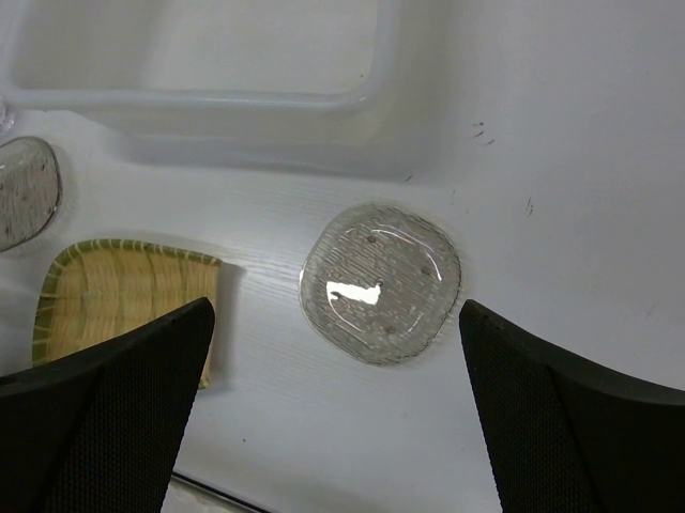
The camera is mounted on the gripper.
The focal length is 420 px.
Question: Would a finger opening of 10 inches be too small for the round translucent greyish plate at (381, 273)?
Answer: No

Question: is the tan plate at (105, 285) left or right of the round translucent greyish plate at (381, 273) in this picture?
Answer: Left

